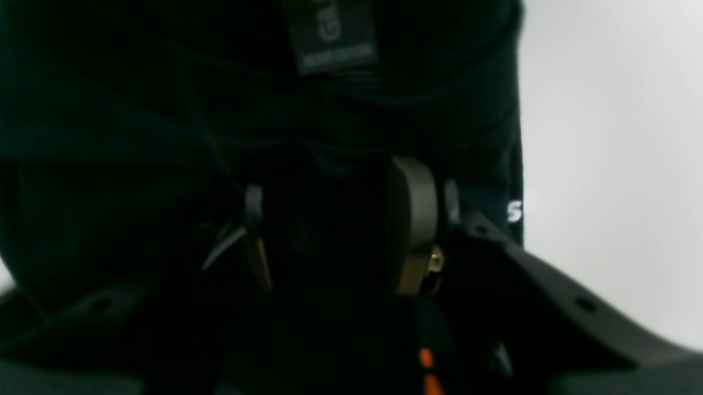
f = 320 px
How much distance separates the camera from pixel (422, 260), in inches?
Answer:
3.4 in, roughly.
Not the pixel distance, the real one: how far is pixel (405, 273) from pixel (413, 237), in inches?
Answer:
Just about 0.4 in.
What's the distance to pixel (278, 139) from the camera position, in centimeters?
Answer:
That's 10.1 cm.
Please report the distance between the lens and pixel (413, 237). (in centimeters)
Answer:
About 8.5 cm from the camera.
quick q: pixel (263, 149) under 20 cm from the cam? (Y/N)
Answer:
Y
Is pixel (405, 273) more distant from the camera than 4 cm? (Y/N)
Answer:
Y
